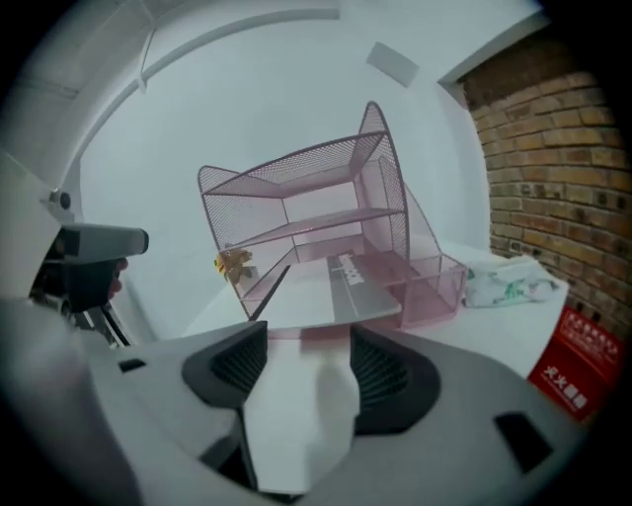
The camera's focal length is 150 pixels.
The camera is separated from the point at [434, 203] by 21.1 in.
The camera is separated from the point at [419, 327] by 6.6 in.
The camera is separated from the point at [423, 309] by 6.3 in.
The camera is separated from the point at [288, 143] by 19.3 in.
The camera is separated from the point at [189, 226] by 21.5 in.
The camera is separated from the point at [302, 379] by 5.8 in.
